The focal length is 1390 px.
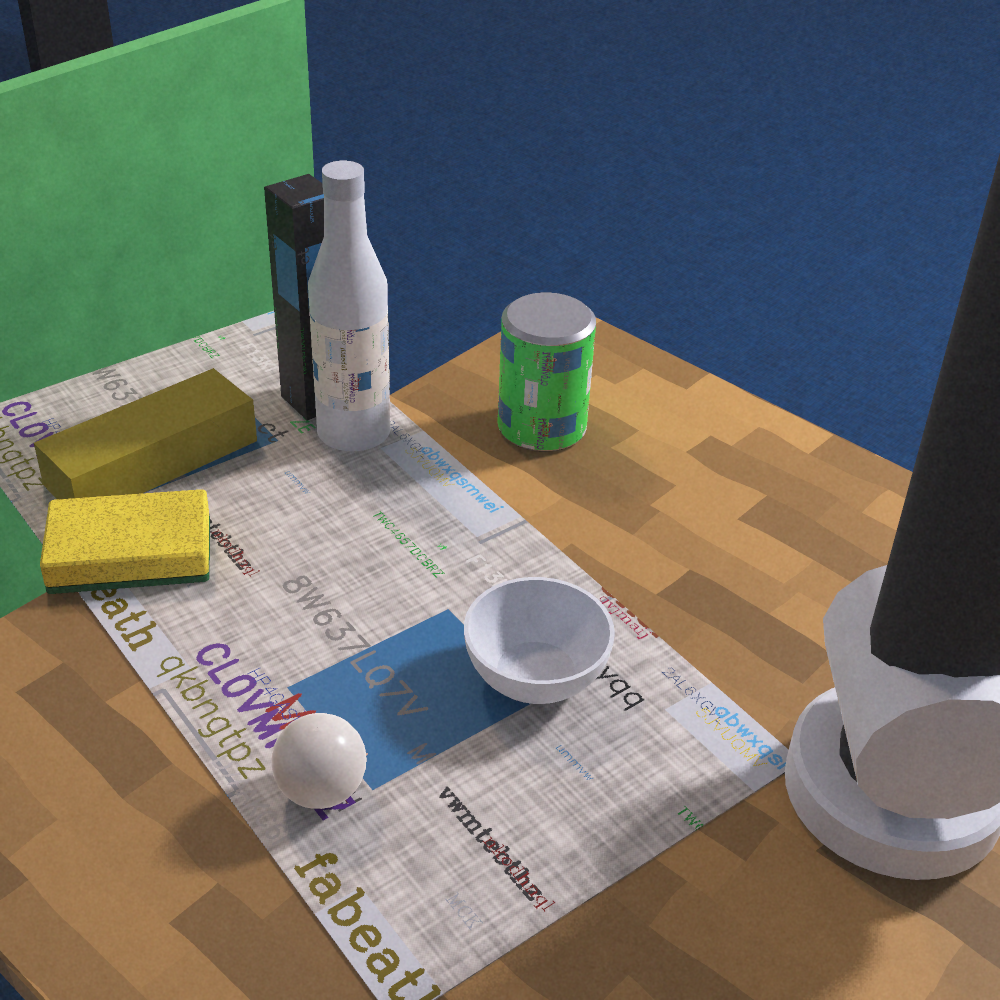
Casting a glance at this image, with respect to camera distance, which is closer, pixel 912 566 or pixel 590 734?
pixel 912 566

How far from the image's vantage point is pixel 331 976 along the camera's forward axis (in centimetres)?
75.8

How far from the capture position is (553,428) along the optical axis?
1108 mm

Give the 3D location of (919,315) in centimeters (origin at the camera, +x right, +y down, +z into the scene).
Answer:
(74.8, -32.9, 247.2)

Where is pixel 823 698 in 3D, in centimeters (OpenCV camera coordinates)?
(20.5, 12.6, 87.9)

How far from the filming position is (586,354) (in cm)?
108.0

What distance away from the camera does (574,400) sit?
109.9 cm

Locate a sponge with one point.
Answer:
(126, 541)

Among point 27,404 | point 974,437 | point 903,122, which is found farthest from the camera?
point 903,122

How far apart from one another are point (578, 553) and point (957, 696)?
0.357 m

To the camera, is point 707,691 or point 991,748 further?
point 707,691

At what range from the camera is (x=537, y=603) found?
3.121 feet

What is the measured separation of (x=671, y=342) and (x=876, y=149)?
37.05 inches

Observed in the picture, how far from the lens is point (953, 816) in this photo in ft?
2.604

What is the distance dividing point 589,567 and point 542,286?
154.7cm

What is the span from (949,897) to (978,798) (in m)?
0.070

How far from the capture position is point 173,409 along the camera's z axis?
108.4 cm

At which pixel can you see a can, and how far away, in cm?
(545, 371), 107.2 cm

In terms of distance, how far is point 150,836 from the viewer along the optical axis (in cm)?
82.5
